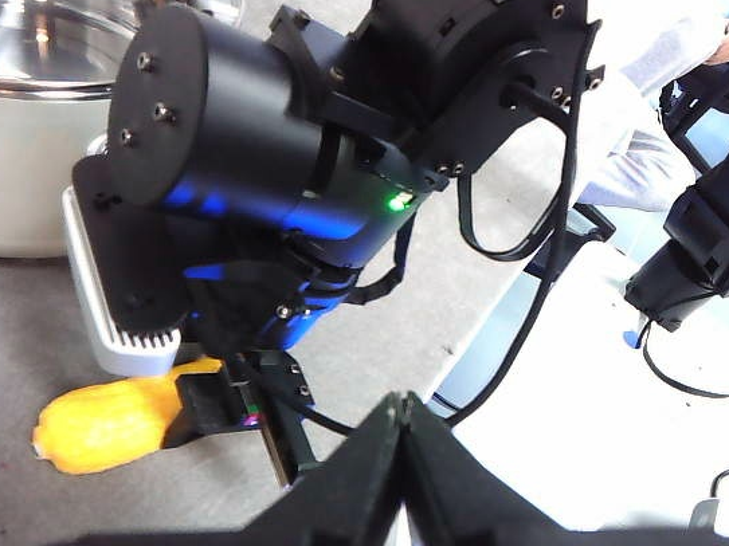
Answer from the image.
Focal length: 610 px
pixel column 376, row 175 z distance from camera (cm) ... 19.4
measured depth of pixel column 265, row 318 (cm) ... 23.9
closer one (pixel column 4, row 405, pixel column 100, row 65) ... pixel column 4, row 405
